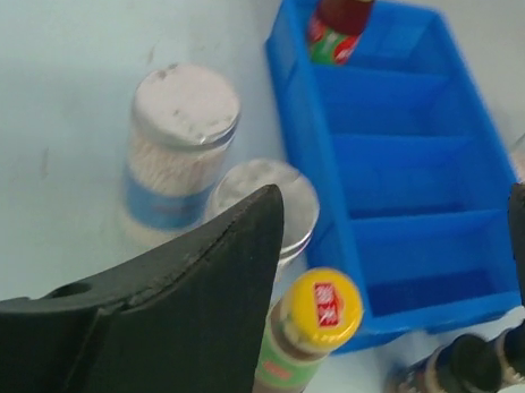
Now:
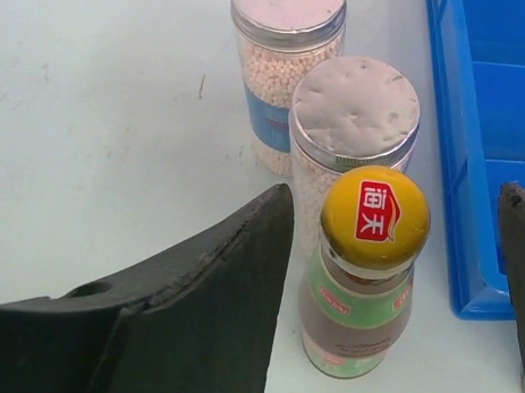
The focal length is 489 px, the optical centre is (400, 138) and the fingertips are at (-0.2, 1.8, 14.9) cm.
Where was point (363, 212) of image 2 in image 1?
[320, 307]
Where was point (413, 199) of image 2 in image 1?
[349, 291]
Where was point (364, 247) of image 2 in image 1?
[324, 332]
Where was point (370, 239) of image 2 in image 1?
[327, 326]
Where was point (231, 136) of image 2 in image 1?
[89, 213]
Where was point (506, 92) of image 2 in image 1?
[355, 157]
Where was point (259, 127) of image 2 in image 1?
[139, 211]
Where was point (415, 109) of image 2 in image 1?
[314, 202]
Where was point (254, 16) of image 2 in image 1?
[161, 124]
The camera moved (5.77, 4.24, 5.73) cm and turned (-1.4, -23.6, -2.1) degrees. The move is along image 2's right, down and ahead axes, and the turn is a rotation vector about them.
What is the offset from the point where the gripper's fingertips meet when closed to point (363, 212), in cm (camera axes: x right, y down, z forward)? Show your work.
In image 1: (320, 307)
Lens distortion: small
Corrected for the turn = (320, 307) rotated by (1.4, 23.6, 2.1) degrees = (518, 297)
Disparity in x = 518 − 363 = 155 px
Pixels from centre = 518 − 400 = 118 px
Depth = (focal length × move right − pixels from centre × move ahead) ÷ disparity = (489 × 5.77 − 118 × 5.73) ÷ 155 = (2821.53 − 676.14) ÷ 155 = 2145.39 ÷ 155 = 13.8 cm
Right of the camera = (x − centre x) × depth ÷ focal length = (363 − 400) × 13.8 ÷ 489 = -1.0 cm
Down from the camera = (y − centre y) × depth ÷ focal length = (212 − 138) × 13.8 ÷ 489 = 2.1 cm
From the fingertips = (right, down, depth) − fingertips = (-1.0, 2.1, 13.8) − (-0.2, 1.8, 14.9) = (-0.8, 0.3, -1.1) cm
Between the fingers? yes
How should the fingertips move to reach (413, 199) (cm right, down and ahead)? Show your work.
In image 1: (349, 291)
Lens distortion: small
Corrected for the turn = (349, 291) rotated by (1.4, 23.6, 2.1) degrees = (549, 286)
Disparity in x = 549 − 413 = 136 px
Pixels from centre = 549 − 400 = 149 px
Depth = (focal length × move right − pixels from centre × move ahead) ÷ disparity = (489 × 5.77 − 149 × 5.73) ÷ 136 = (2821.53 − 853.77) ÷ 136 = 1967.76 ÷ 136 = 14.5 cm
Right of the camera = (x − centre x) × depth ÷ focal length = (413 − 400) × 14.5 ÷ 489 = 0.4 cm
Down from the camera = (y − centre y) × depth ÷ focal length = (199 − 138) × 14.5 ÷ 489 = 1.8 cm
From the fingertips = (right, down, depth) − fingertips = (0.4, 1.8, 14.5) − (-0.2, 1.8, 14.9) = (0.6, 0.0, -0.4) cm
Between the fingers? yes
